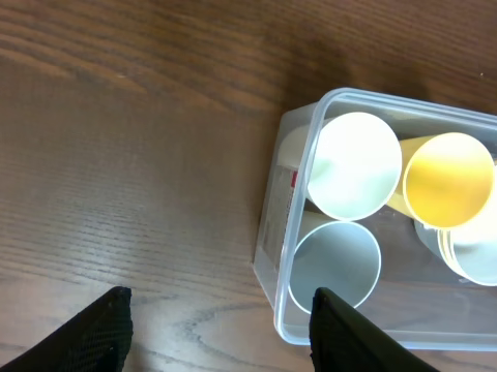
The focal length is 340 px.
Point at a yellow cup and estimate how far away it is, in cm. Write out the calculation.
Location: (442, 194)
Endpoints: (433, 226), (453, 133)
Span in pixels = √((453 − 433)² + (226 − 133)²) = 95 px
Real span ≈ 7.3 cm
Depth = focal length × real span ÷ span in pixels = 340 × 7.3 ÷ 95 = 26.1 cm
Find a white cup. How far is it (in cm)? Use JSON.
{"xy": [335, 264], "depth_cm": 29.3}
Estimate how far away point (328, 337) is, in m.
0.08
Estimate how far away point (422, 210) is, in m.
0.27
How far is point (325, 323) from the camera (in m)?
0.08
